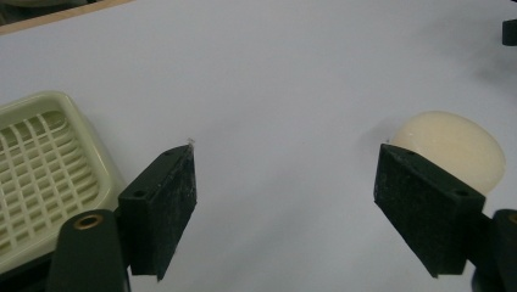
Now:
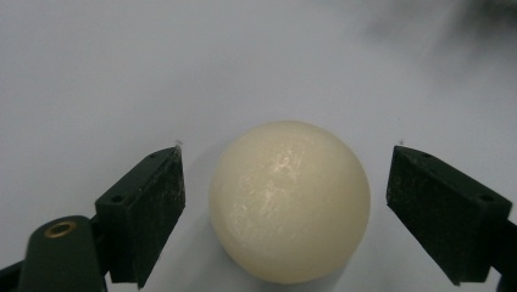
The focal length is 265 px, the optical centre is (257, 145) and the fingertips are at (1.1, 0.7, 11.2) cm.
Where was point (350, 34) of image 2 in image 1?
[466, 74]
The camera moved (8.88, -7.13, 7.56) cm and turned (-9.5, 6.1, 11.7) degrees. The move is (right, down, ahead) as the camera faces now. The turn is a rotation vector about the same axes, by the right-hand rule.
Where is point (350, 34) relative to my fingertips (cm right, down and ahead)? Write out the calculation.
Match in image 1: (466, 74)
Lens distortion: small
With the camera's turn undone = (466, 74) rotated by (9.5, -6.1, -11.7) degrees = (414, -7)
Disparity in x = 414 - 350 = 64 px
Pixels from centre = 414 - 257 = 157 px
Depth = (focal length * move right - pixels from centre * move ahead) / disparity = (265 * 8.88 - 157 * 7.56) / 64 = (2353.2 - 1186.92) / 64 = 1166.28 / 64 = 18.2 cm
Right of the camera = (x - centre x) * depth / focal length = (350 - 257) * 18.2 / 265 = 6.4 cm
Down from the camera = (y - centre y) * depth / focal length = (34 - 145) * 18.2 / 265 = -7.6 cm
From the fingertips = (right, down, depth) - fingertips = (6.4, -7.6, 18.2) - (1.1, 0.7, 11.2) = (5.3, -8.3, 7.0) cm
Would the fingertips close on that exact spot? no
